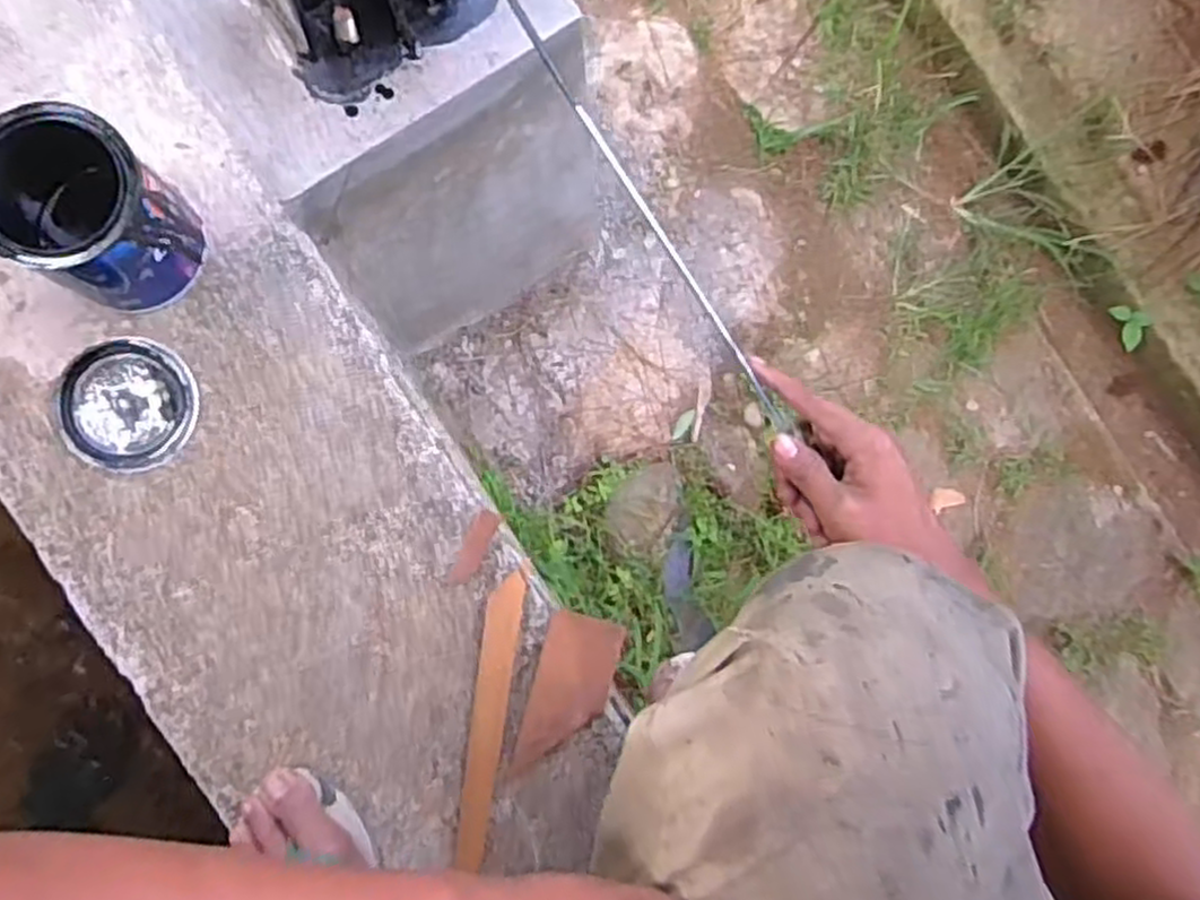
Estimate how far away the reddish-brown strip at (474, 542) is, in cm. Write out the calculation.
Opposite edges: (490, 510), (457, 584)
Real size: about 6.5 cm
Size in pixels = sqrt((490 - 457)^2 + (584 - 510)^2) = 81 px
Focal length: about 840 px
Distance = focal length * real size / size in pixels = 840 * 6.5 / 81 = 67.4 cm
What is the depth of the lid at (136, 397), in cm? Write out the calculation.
Opposite edges: (55, 403), (200, 403)
Real size: about 11.3 cm
Size in pixels = 200 - 55 = 145 px
Distance = focal length * real size / size in pixels = 840 * 11.3 / 145 = 65.5 cm
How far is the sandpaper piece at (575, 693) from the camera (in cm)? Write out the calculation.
Opposite edges: (563, 609), (517, 775)
Real size: about 13.8 cm
Size in pixels = sqrt((563 - 517)^2 + (775 - 609)^2) = 172 px
Distance = focal length * real size / size in pixels = 840 * 13.8 / 172 = 67.4 cm
